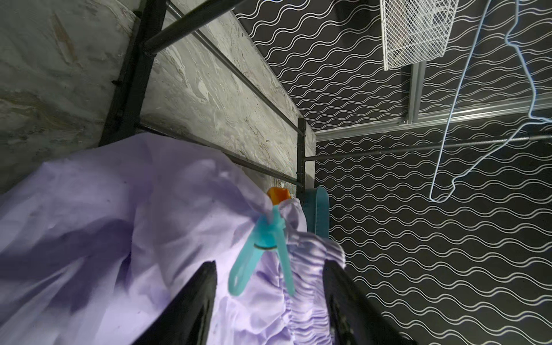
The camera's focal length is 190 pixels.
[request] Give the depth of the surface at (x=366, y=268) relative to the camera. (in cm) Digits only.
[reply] 71.1
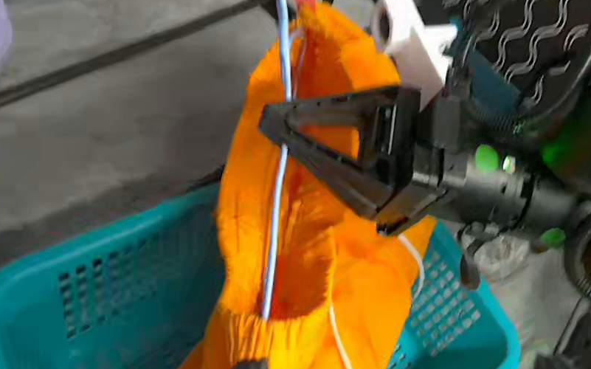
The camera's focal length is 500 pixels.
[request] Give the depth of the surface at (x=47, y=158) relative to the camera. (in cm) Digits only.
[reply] 54.8
